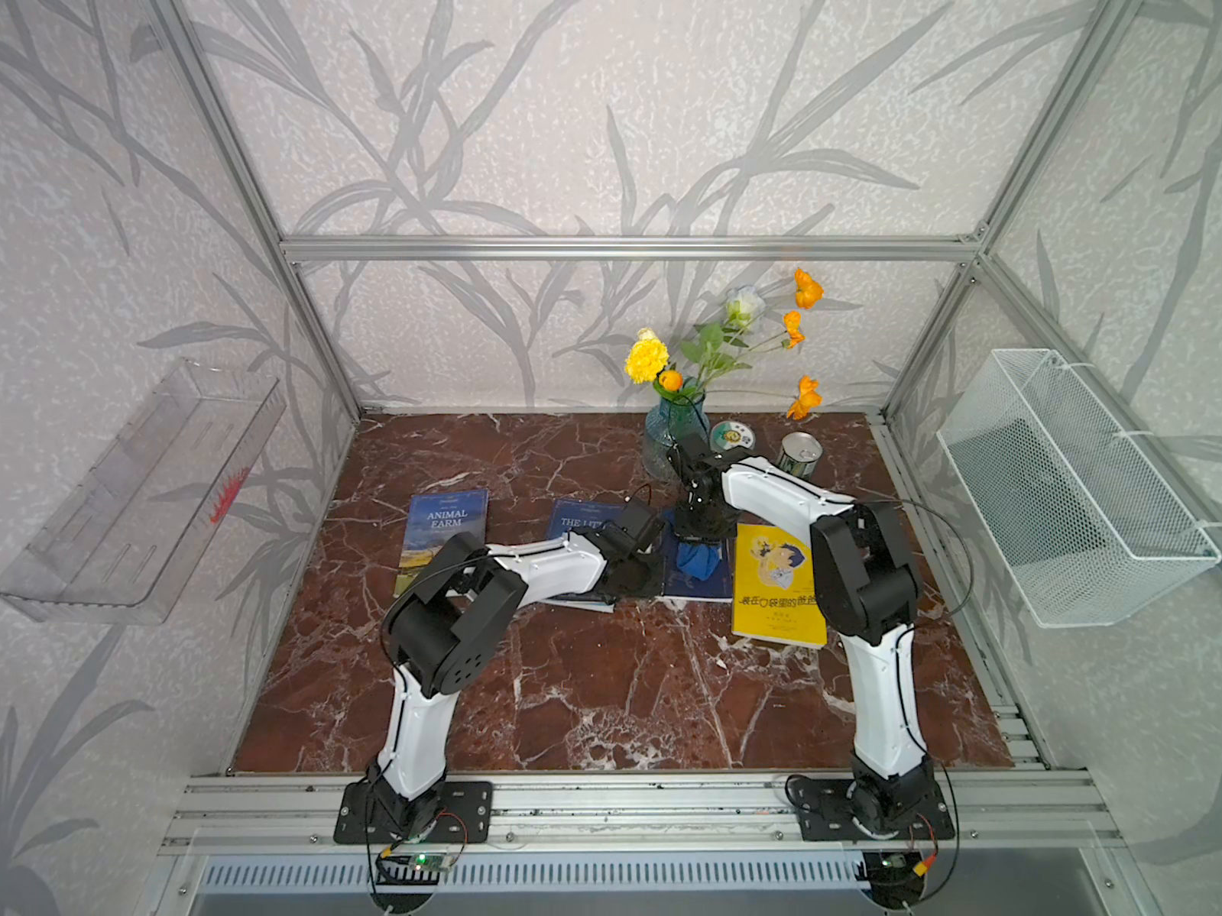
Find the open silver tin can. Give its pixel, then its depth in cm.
(800, 448), 109.4 cm
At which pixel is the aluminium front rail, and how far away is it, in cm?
(1025, 810), 77.1 cm
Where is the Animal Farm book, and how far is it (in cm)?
(440, 515), 104.9 cm
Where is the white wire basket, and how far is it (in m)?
(1105, 551), 0.612 m
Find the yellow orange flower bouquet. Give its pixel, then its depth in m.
(711, 347), 0.946 m
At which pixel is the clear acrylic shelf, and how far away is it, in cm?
(128, 537), 68.6 cm
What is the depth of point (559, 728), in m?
0.83
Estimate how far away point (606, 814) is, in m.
0.76
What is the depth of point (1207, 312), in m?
0.64
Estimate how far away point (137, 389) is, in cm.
69.7
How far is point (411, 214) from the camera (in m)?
0.94
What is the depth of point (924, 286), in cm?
104.8
